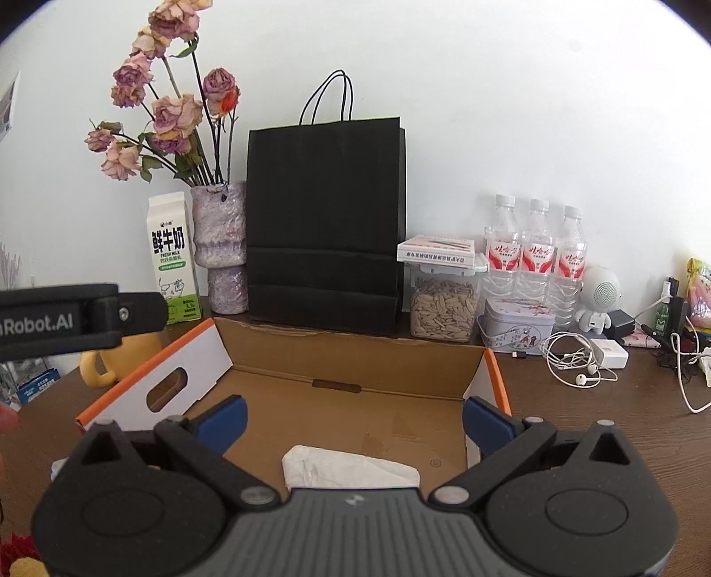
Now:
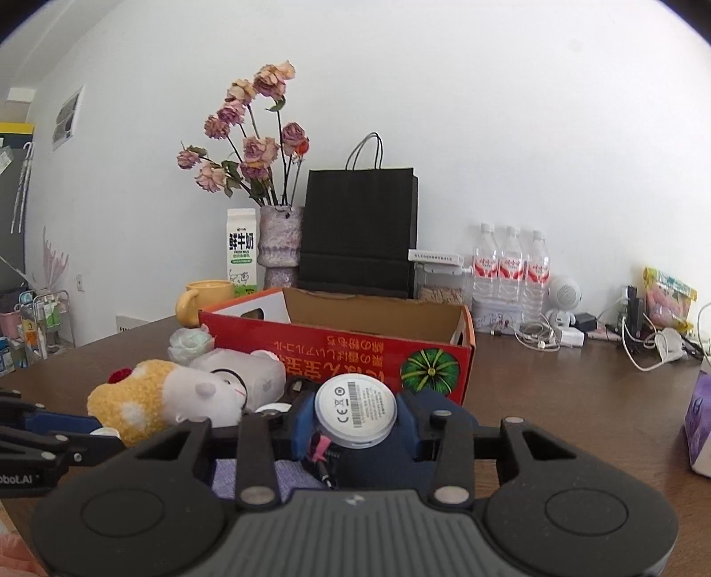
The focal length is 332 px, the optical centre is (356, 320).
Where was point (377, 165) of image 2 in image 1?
[345, 115]
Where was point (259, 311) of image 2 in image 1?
[180, 371]
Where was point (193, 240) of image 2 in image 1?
[130, 231]
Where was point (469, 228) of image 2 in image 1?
[479, 198]
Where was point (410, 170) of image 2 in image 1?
[395, 120]
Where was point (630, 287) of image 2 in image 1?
[671, 280]
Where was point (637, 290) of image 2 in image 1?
[679, 284]
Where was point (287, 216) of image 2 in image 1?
[223, 199]
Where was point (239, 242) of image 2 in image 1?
[165, 242]
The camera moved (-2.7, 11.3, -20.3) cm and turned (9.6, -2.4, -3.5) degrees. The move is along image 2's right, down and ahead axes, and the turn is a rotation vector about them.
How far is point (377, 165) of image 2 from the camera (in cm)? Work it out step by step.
In image 1: (345, 115)
Lens distortion: too large to triangulate
Depth by eye: about 74.6 cm
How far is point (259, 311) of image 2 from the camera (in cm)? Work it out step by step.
In image 1: (180, 371)
Lens distortion: too large to triangulate
Depth by eye: about 51.7 cm
